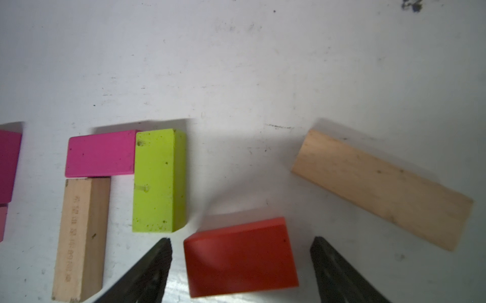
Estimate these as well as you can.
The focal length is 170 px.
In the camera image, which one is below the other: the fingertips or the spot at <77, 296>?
The spot at <77, 296> appears below the fingertips in the camera image.
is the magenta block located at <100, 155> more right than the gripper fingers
nope
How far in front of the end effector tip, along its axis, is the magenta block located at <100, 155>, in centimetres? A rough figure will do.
Roughly 4 centimetres.
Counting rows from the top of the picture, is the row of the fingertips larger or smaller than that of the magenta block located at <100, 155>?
The row number is larger for the fingertips.
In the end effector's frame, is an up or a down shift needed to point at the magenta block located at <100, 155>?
Go up.
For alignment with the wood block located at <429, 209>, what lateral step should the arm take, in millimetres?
That's 86 millimetres to the right.
